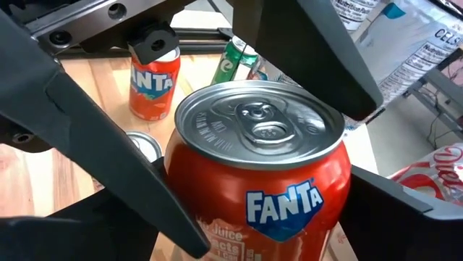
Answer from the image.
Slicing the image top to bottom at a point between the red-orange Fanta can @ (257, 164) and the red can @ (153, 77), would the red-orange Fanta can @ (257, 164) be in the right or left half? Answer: right
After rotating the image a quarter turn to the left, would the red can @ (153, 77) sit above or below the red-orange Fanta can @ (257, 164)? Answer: below
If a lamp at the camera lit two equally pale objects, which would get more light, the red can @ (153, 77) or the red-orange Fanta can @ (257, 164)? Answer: the red-orange Fanta can
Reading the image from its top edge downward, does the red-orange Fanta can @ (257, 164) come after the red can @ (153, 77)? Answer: yes
